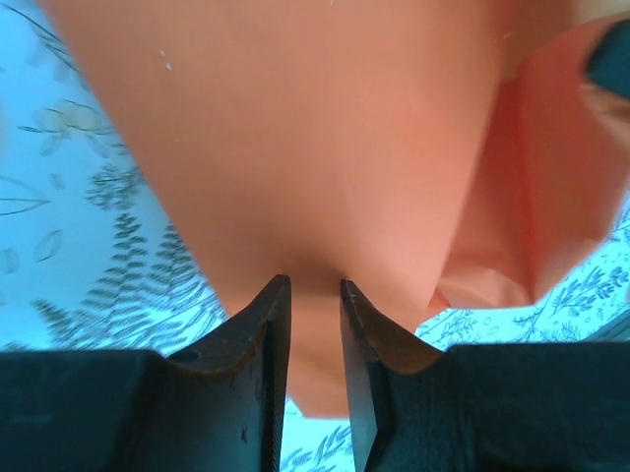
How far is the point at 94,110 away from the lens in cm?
14.4

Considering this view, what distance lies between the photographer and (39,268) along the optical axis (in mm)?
145

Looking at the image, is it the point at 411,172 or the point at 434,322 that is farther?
the point at 434,322

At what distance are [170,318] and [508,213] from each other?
172 mm

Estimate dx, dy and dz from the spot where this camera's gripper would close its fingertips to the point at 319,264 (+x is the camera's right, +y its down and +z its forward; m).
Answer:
(0.003, -0.006, 0.030)

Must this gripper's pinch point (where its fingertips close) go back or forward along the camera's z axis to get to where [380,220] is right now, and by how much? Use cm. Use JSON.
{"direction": "forward", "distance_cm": 3.3}

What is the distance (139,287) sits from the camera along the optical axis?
0.162 metres

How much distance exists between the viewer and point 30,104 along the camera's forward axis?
13.5cm

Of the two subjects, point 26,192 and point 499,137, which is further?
point 499,137

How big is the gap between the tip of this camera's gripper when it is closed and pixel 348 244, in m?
0.038

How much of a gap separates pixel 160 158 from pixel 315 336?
0.350 feet

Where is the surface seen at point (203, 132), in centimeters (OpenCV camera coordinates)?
(-4.3, -4.2, 15.4)

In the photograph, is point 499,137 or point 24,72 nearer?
point 24,72

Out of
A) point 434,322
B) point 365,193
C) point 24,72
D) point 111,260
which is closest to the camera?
point 24,72

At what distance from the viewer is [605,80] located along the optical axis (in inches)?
3.68

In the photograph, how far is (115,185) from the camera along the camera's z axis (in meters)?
0.151

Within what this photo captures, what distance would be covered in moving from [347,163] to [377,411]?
126 mm

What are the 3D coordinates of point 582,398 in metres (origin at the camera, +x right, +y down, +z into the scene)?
(0.022, 0.013, 0.030)

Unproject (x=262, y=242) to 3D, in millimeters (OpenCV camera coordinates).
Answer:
(-22, 3, 172)

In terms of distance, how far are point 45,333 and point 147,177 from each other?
0.239 ft

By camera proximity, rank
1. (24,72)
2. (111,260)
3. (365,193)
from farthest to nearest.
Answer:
1. (365,193)
2. (111,260)
3. (24,72)

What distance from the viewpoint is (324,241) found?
17.7 centimetres

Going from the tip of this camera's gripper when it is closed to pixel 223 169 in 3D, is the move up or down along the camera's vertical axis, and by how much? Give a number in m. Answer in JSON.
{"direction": "up", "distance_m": 0.047}

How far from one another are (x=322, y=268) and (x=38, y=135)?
123mm

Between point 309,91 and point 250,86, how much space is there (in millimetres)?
24

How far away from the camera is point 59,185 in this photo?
14.3 centimetres

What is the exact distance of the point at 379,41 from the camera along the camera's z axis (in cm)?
16.3
